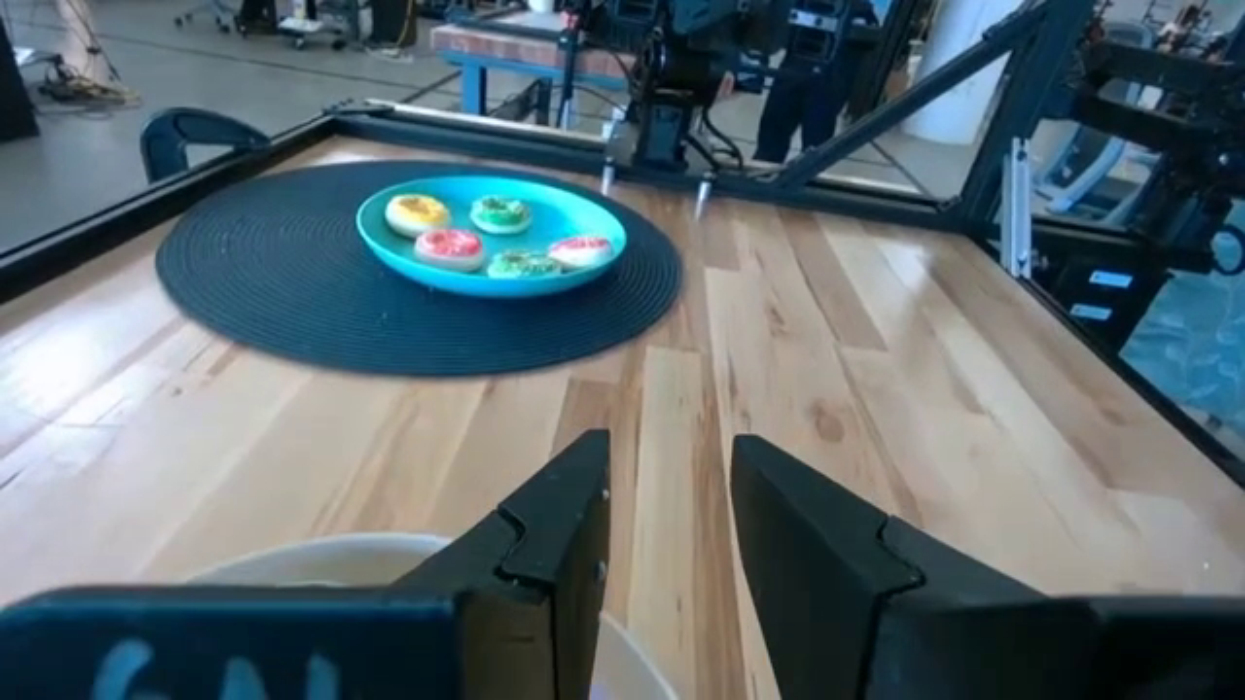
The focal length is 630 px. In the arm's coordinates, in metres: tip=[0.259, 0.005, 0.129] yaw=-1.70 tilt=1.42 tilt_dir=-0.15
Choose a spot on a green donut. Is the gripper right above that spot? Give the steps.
Green donut: at (516, 263)
Where the gripper would land: below the picture
Offset right in the picture ≈ -0.078 m
Offset up in the picture ≈ 0.326 m
Picture right, in the arm's axes = (cos(yaw), sin(yaw)) = (cos(-1.70), sin(-1.70)) = (-0.129, -0.992)
Picture up, in the arm's axes = (-sin(yaw), cos(yaw)) = (0.992, -0.129)
Move = offset right × picture right + offset up × picture up = -0.078 × (-0.129, -0.992) + 0.326 × (0.992, -0.129) = (0.333, 0.035) m
New position = tip + move = (0.259, 0.005) + (0.333, 0.035) = (0.592, 0.040) m
Distance to move = √(0.333² + 0.035²) = 0.335 m
Lined up (within 0.02 m)? 0.335 ≥ 0.02, so no
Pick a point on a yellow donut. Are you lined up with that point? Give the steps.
Yellow donut: at (417, 212)
Where the gripper would land: below the picture
Offset right in the picture ≈ -0.168 m
Offset up in the picture ≈ 0.400 m
Picture right, in the arm's axes = (cos(yaw), sin(yaw)) = (cos(-1.70), sin(-1.70)) = (-0.129, -0.992)
Picture up, in the arm's axes = (-sin(yaw), cos(yaw)) = (0.992, -0.129)
Move = offset right × picture right + offset up × picture up = -0.168 × (-0.129, -0.992) + 0.400 × (0.992, -0.129) = (0.418, 0.115) m
New position = tip + move = (0.259, 0.005) + (0.418, 0.115) = (0.677, 0.120) m
Distance to move = √(0.418² + 0.115²) = 0.434 m
Lined up (within 0.02 m)? 0.434 ≥ 0.02, so no
